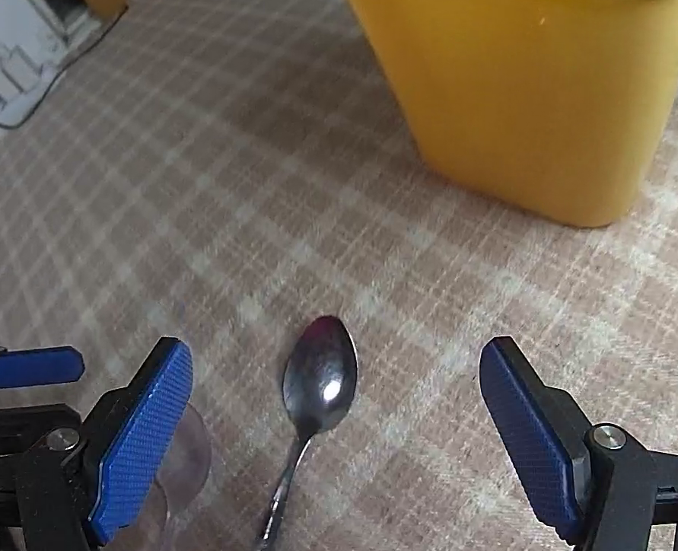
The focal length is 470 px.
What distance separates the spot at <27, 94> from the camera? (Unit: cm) About 46.7 cm.
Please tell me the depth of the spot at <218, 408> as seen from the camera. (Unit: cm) 21.8 cm from the camera.
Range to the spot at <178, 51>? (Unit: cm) Roughly 39.5 cm.
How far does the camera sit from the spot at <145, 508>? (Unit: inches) 8.1 in, roughly.
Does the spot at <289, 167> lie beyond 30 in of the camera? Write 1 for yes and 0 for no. 0
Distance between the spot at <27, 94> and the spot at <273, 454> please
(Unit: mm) Roughly 546 mm in a straight line.
